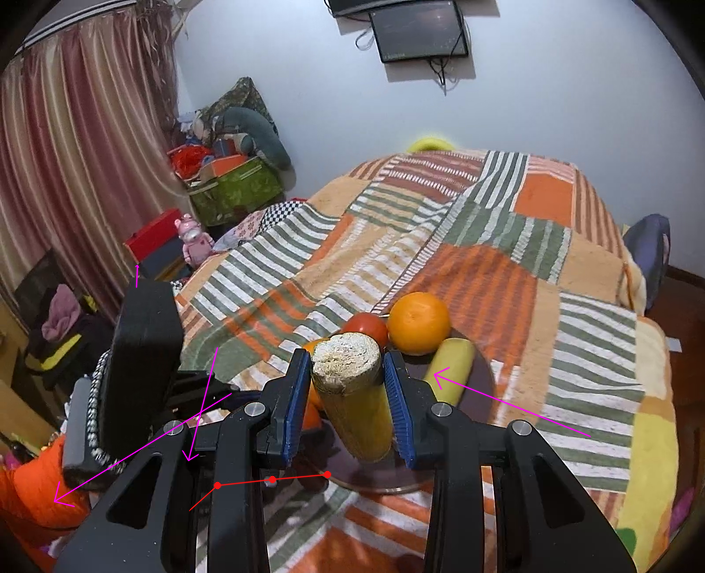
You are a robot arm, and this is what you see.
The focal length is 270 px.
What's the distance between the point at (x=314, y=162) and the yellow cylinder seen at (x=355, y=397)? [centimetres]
about 161.0 cm

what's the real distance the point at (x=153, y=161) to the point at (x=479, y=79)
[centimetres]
about 184.2 cm

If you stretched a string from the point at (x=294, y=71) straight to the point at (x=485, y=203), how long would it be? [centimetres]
about 133.6 cm

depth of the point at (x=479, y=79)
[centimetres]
about 79.2 cm

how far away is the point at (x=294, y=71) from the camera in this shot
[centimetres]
about 109.3 cm

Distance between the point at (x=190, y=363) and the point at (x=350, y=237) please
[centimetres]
about 32.7 cm

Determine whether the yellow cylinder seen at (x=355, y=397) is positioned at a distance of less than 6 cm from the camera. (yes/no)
no

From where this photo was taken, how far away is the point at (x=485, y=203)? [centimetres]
about 42.7 cm

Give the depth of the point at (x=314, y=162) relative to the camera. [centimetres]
about 148.6 cm

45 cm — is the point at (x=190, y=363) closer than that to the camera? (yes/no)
yes

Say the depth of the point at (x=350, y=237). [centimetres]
about 46.9 cm

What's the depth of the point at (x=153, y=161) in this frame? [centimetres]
about 125.8 cm

